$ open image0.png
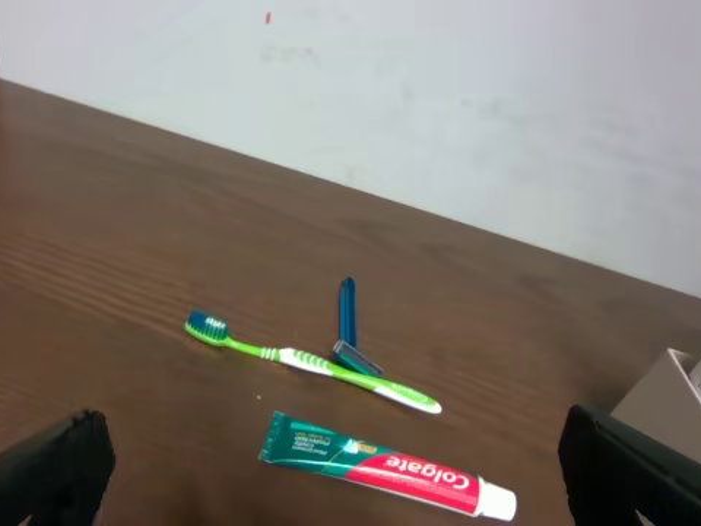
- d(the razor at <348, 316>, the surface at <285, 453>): 5.6 inches
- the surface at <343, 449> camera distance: 10.5 inches
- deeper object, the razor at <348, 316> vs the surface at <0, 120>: The surface at <0, 120>
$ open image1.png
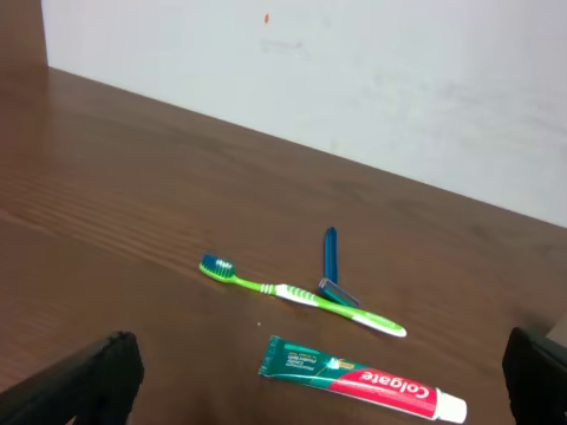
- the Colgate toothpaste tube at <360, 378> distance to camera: 10.3 inches
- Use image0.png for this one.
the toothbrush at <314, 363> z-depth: 12.9 inches
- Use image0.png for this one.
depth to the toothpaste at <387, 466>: 10.4 inches
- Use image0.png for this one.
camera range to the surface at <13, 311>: 11.7 inches
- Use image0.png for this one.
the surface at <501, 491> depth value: 10.7 inches
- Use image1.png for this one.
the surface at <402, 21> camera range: 19.7 inches
